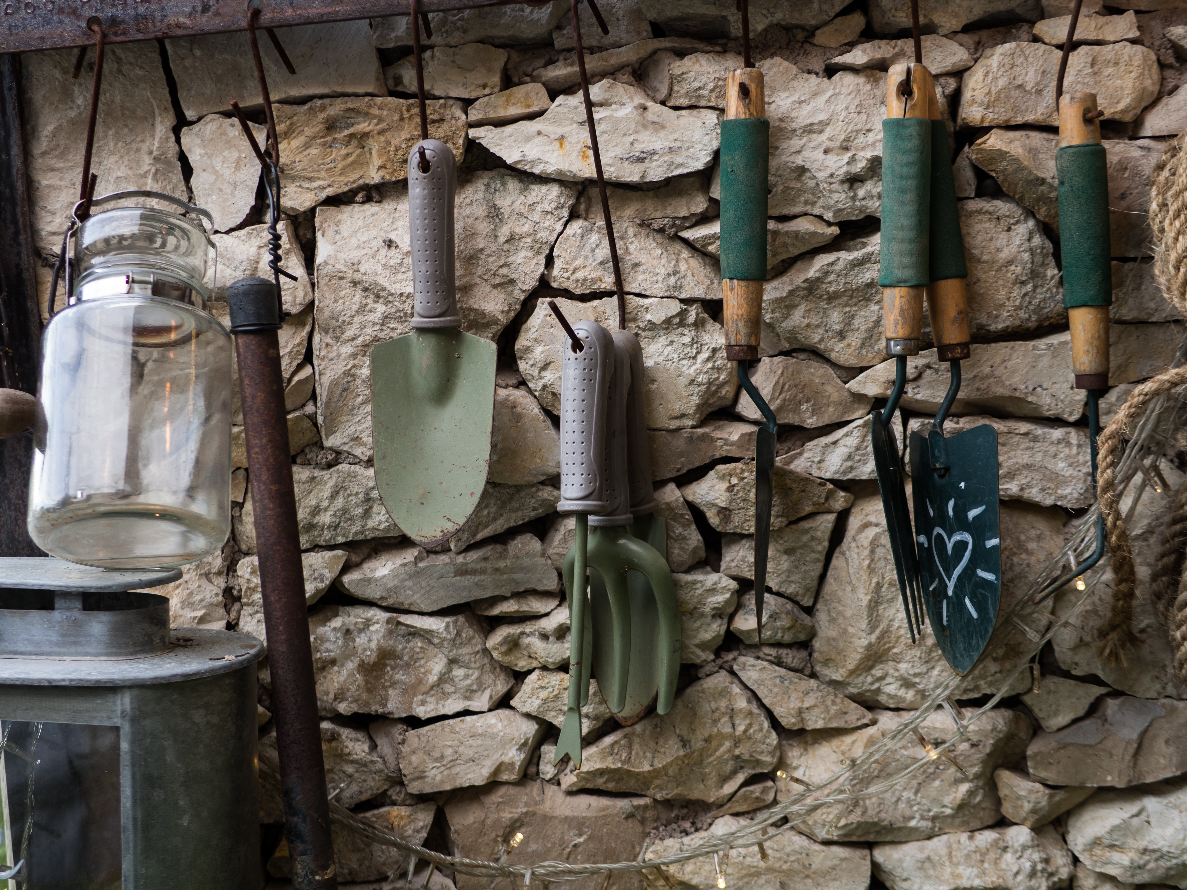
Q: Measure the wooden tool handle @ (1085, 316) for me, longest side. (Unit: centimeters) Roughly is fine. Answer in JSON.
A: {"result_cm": 15}
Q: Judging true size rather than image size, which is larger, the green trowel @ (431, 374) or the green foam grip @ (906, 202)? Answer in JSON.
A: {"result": "green trowel"}
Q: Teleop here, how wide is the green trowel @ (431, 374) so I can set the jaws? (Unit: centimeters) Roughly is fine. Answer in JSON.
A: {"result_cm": 6}
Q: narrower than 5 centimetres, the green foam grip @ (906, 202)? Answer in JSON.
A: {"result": true}
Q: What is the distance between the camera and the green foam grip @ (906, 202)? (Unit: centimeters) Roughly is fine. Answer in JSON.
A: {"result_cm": 52}
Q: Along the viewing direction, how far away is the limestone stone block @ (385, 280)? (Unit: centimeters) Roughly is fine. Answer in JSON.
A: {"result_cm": 60}
